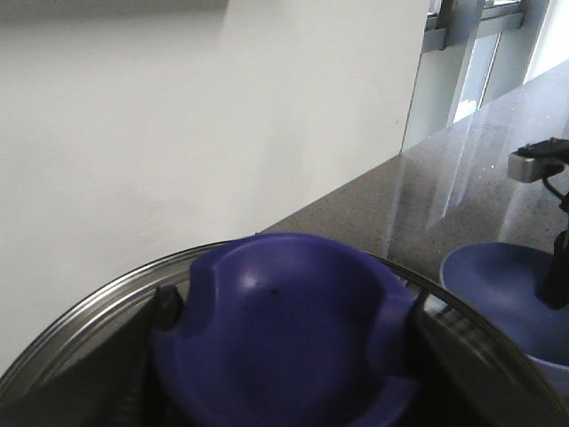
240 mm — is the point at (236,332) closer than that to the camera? yes
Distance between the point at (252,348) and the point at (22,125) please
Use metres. Best guess: 0.252 m.
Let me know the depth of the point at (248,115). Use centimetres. 43.0 cm.
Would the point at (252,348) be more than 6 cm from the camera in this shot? yes
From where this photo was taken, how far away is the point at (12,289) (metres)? Estimated at 0.320 m.
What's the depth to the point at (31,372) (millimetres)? It's 72 mm away.
